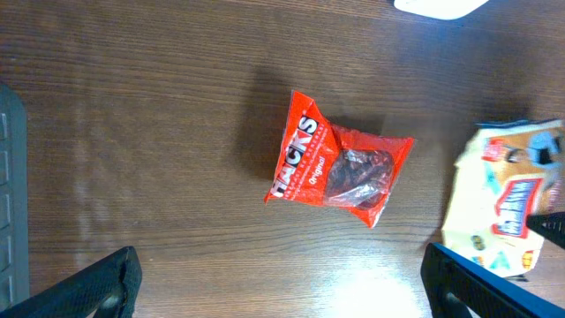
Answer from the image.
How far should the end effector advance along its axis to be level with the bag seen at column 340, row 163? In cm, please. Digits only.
20.1
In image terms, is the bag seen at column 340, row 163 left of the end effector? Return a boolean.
false
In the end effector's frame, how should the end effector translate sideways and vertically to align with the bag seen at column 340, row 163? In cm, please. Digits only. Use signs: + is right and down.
6.0, 6.6
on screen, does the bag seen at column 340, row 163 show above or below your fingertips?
above
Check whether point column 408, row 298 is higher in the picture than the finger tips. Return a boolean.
false
